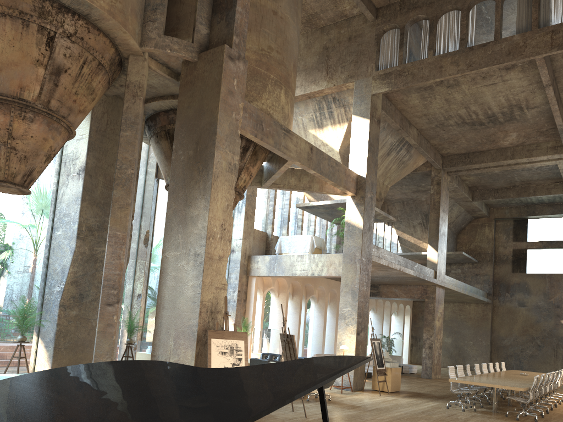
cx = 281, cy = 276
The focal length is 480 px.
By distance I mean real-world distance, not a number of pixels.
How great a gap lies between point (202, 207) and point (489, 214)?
23.8 meters

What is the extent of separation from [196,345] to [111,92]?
6.02 metres

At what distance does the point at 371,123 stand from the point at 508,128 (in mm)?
6151

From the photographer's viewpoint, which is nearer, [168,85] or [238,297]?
[168,85]

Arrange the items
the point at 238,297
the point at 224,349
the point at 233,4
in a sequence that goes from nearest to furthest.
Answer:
the point at 224,349 < the point at 233,4 < the point at 238,297

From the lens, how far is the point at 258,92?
1082 cm

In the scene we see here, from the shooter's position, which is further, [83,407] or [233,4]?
[233,4]

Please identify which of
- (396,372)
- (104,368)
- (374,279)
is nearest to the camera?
(104,368)

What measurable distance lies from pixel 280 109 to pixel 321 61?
5502mm

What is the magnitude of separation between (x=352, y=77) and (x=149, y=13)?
8004mm

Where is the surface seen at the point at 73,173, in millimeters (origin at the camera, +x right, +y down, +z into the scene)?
(-4439, -2203, 10334)

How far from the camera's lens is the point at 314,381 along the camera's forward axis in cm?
141

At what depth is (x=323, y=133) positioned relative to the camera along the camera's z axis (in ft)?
54.8

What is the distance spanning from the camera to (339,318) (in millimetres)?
14157

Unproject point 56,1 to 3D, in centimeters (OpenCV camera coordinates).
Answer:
(-343, -420, 738)

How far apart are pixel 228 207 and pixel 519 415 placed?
28.5 feet

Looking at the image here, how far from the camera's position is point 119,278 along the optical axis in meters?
8.36

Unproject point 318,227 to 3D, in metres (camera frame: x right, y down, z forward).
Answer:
(4.85, -6.43, 63.21)

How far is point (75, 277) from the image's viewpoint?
10119mm

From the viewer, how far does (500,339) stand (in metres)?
27.1

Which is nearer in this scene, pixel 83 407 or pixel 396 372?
pixel 83 407

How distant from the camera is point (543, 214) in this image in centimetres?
2629

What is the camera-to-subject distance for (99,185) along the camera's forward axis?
1038 centimetres
